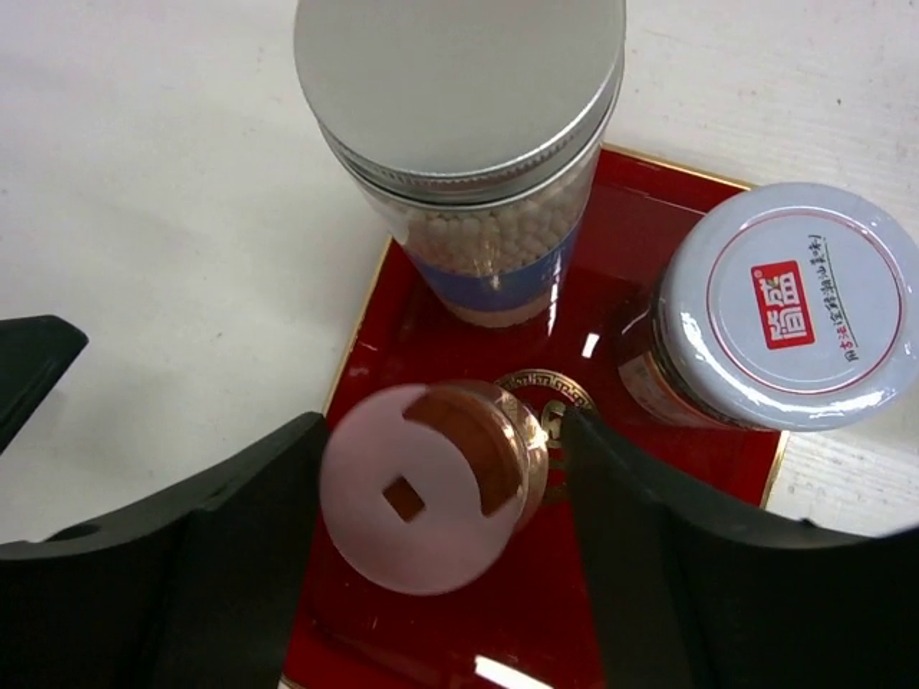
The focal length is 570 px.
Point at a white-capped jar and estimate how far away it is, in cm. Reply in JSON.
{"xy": [777, 323], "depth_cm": 13.4}
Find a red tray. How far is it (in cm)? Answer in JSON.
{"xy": [521, 617], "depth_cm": 22.3}
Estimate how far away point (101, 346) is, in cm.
26.2
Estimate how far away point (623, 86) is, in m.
0.249
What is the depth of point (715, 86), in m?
0.244
